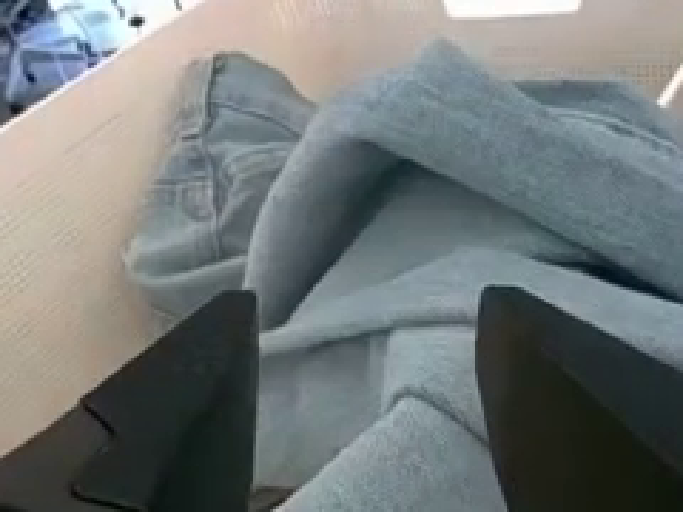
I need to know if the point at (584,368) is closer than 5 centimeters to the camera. no
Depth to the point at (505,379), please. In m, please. 0.103 meters
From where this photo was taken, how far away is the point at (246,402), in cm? 9.1 centimeters
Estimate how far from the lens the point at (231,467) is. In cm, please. 8.6 centimeters
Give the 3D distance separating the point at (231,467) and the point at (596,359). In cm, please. 3.4 centimeters
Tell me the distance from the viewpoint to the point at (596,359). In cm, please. 8.6 centimeters
